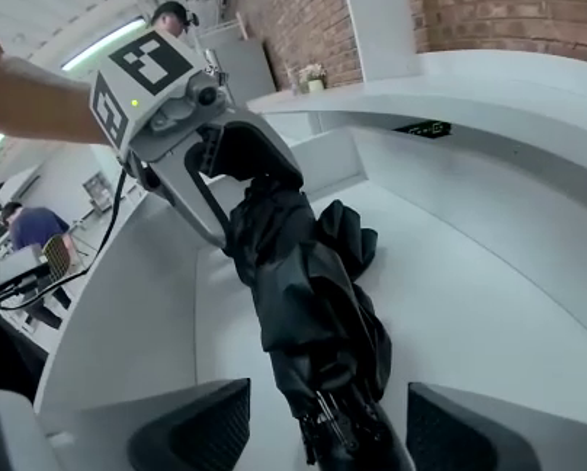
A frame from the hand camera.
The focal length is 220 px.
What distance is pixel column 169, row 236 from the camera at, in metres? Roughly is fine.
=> ~0.30 metres
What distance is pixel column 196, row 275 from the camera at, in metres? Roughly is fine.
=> ~0.30 metres
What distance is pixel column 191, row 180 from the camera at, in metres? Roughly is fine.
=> ~0.18 metres
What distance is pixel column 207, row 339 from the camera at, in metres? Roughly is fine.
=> ~0.21 metres
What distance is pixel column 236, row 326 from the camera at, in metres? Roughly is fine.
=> ~0.21 metres
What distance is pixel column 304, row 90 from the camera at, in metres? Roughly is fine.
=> ~1.64 metres
